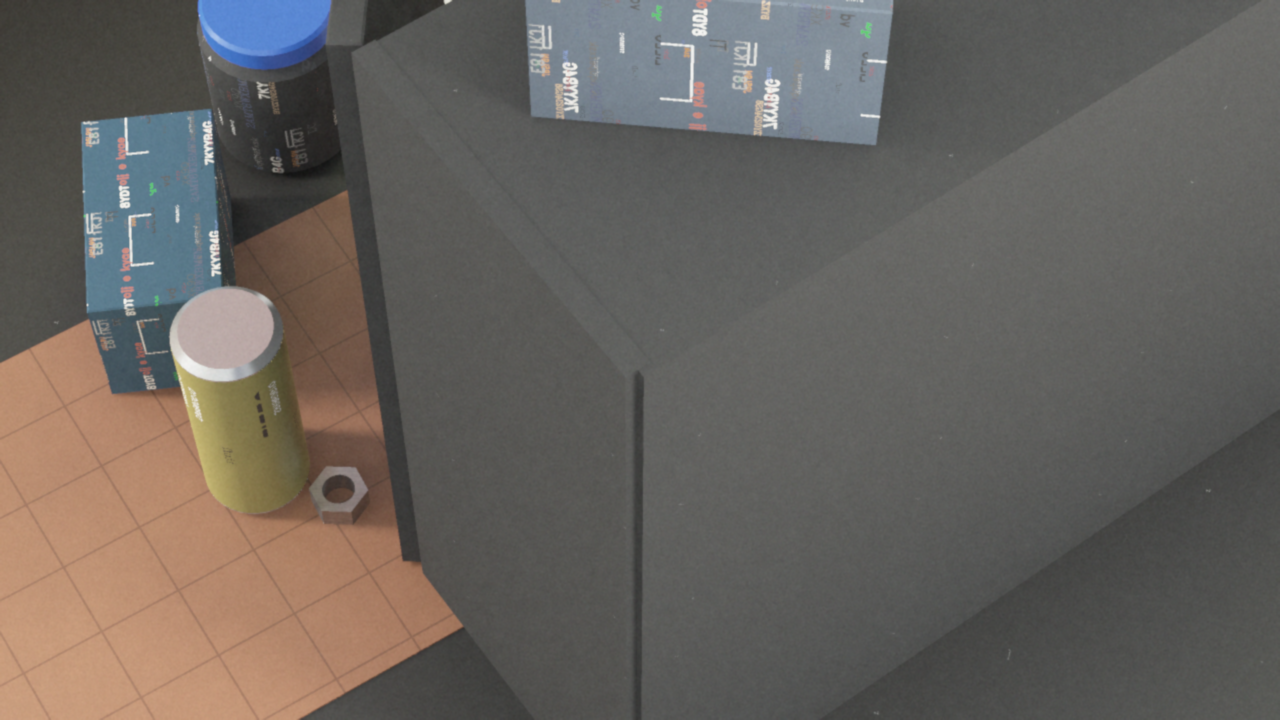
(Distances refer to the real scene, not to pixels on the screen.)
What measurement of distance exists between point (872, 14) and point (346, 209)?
1.967 ft

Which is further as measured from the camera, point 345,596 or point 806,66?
point 345,596

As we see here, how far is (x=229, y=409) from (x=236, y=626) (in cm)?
12.1

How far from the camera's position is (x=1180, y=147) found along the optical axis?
1084 millimetres

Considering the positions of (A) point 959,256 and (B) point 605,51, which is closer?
(B) point 605,51

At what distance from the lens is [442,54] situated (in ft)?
3.331

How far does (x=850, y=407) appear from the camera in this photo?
1069mm

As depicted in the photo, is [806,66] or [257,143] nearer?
[806,66]

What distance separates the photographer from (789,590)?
1.171 meters

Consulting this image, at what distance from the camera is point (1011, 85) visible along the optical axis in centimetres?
100.8

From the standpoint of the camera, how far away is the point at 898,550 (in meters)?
1.218

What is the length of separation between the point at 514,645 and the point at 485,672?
0.206ft

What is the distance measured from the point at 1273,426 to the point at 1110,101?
1.461 ft

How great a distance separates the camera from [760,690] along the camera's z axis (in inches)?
48.78

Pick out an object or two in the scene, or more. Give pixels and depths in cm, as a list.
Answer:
- can [241, 398]: 128.3 cm

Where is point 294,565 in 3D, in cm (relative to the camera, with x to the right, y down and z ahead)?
(-17.2, 10.2, 136.4)

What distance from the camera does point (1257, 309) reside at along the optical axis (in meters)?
1.281

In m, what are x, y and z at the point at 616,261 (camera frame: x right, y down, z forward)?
(-0.008, -0.035, 0.966)
